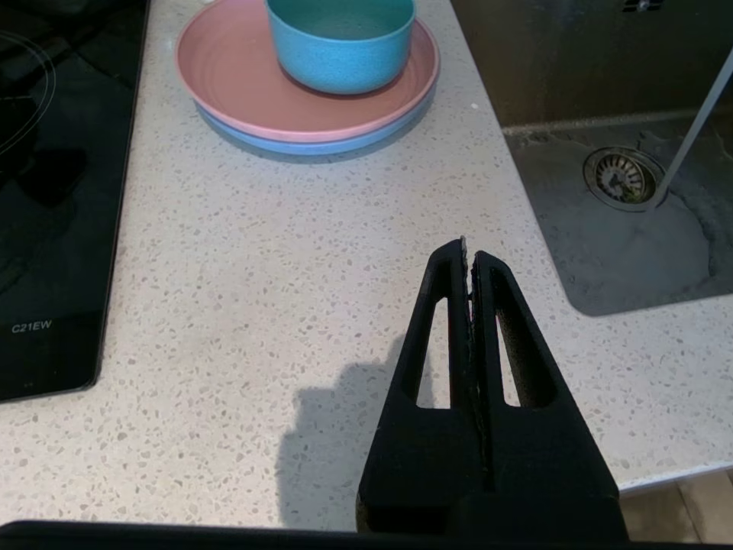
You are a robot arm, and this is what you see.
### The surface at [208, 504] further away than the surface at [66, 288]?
no

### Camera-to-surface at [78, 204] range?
about 0.326 m

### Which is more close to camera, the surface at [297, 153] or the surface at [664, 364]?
the surface at [664, 364]

